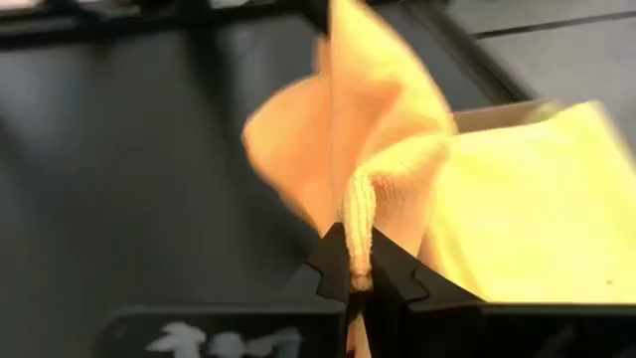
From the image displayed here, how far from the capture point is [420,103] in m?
0.129

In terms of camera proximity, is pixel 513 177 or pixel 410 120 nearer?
pixel 410 120

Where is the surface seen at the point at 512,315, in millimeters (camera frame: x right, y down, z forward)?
(21, 15, 35)

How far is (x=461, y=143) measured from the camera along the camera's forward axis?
273 mm

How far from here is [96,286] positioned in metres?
0.254

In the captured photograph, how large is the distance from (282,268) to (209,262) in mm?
62

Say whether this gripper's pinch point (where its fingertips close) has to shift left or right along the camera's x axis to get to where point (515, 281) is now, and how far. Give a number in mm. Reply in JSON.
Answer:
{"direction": "right", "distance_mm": 126}

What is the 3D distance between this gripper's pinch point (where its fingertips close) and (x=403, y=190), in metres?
0.026

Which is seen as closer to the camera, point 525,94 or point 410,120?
point 410,120

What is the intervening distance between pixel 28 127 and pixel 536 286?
1.645 feet

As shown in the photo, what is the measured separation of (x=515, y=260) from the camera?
23.2cm

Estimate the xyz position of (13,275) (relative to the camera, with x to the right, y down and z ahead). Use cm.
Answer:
(-24.5, 7.6, 25.6)

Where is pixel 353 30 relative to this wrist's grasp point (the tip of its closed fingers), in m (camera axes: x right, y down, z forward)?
(0.005, -0.087, 0.036)

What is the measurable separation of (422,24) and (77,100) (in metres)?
0.482

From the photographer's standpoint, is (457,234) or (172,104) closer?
(457,234)

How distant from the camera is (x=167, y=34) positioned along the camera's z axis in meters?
0.458

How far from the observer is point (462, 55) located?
44.9 centimetres

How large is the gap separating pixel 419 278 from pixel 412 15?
0.540 meters

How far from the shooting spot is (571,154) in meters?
0.268

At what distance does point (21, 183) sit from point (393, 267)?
38.2cm

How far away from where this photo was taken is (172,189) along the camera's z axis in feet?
1.010

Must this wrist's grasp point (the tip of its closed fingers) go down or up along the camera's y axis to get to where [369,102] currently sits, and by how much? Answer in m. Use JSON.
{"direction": "up", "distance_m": 0.053}

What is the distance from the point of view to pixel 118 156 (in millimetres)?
328

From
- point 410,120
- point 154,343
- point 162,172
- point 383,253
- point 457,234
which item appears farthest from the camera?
point 162,172

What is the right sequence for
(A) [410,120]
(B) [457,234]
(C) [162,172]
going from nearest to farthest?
1. (A) [410,120]
2. (B) [457,234]
3. (C) [162,172]

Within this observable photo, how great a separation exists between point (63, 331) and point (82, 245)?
6.9cm

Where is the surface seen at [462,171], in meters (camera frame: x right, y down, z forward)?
(0.117, -0.008, 0.264)
